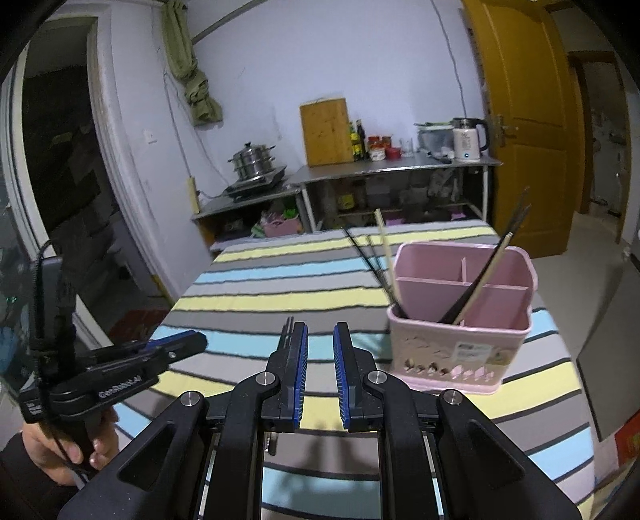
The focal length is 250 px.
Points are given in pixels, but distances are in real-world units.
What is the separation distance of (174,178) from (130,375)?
1.473m

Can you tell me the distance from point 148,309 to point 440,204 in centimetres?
250.4

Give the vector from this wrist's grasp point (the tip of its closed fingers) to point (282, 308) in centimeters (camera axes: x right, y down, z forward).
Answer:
(-6.5, 3.6, 30.8)

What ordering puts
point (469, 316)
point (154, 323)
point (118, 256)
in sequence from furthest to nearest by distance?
point (118, 256), point (154, 323), point (469, 316)

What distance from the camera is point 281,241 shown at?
681mm

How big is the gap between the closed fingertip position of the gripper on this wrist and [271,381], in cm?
5.6

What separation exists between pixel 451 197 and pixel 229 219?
4.890ft

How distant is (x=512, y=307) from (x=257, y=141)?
1.763 m

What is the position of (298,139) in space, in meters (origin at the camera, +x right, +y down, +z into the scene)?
(-0.136, -0.868, 1.506)

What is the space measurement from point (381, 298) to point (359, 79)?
4.919 feet

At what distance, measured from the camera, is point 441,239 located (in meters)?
0.511

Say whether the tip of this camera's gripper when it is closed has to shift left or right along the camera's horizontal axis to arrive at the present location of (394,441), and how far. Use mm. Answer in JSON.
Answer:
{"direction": "right", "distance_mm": 19}

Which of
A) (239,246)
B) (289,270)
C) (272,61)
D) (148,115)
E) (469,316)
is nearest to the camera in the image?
(469,316)

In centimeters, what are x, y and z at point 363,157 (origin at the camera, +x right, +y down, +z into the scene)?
(29.2, -70.9, 145.1)

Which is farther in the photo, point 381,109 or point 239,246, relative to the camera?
point 381,109

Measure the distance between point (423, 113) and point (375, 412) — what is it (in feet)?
5.626

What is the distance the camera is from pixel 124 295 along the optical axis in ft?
7.216

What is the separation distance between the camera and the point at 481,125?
909mm

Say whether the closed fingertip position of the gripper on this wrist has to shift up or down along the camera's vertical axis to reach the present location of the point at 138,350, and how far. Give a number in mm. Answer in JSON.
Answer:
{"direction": "down", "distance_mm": 37}

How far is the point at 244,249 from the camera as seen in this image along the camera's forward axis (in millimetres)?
695

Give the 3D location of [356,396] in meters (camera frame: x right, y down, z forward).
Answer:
(0.012, 0.042, 0.072)

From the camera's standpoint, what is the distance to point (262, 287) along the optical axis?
505 mm

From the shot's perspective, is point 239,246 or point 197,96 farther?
point 197,96

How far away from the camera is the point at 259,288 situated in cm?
50.8

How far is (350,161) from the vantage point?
1.445m

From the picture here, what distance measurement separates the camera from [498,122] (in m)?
0.890

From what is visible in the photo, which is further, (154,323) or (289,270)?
(154,323)
